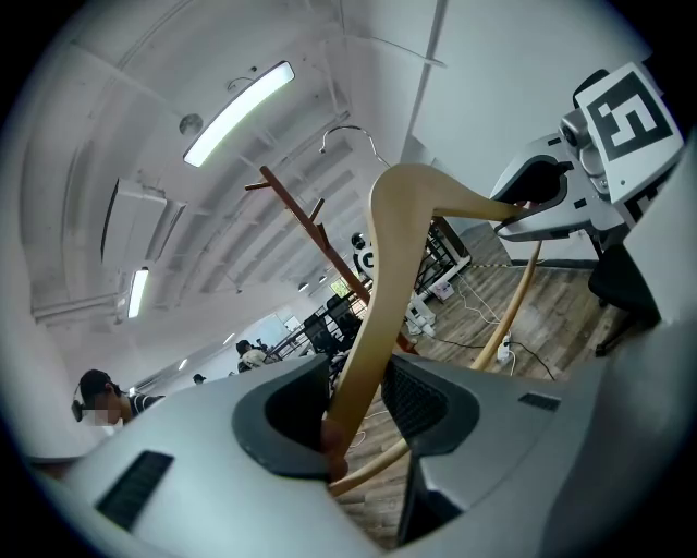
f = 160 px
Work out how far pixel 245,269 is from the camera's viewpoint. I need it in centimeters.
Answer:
412.4
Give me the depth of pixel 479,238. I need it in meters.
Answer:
3.148
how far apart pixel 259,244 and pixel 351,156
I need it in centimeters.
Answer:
312.9
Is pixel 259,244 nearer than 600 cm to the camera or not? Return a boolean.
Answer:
True
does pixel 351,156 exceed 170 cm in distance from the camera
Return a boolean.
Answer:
True
